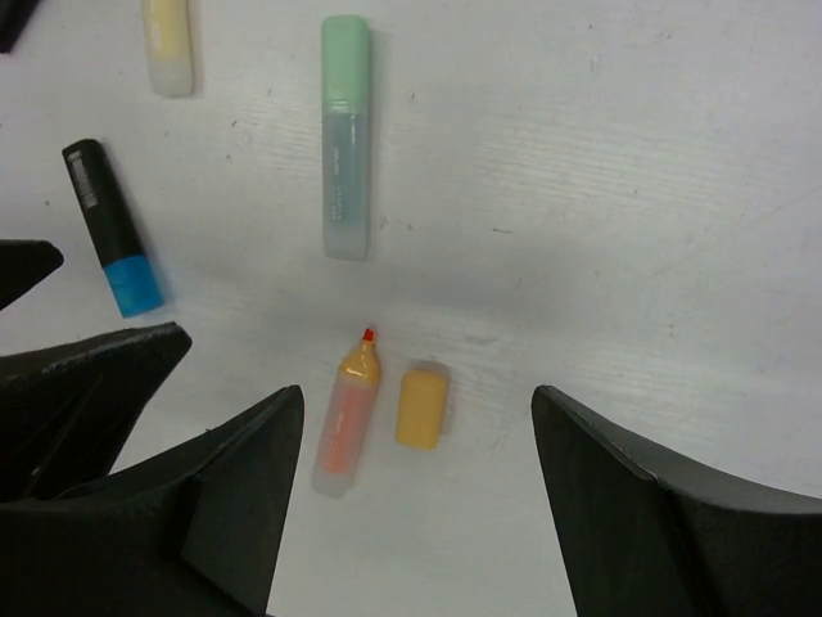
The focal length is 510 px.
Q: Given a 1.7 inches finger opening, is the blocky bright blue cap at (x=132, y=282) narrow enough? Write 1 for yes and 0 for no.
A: 1
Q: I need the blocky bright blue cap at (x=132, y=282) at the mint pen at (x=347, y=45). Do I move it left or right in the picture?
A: right
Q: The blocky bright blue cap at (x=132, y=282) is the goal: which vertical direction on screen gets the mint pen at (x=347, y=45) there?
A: down
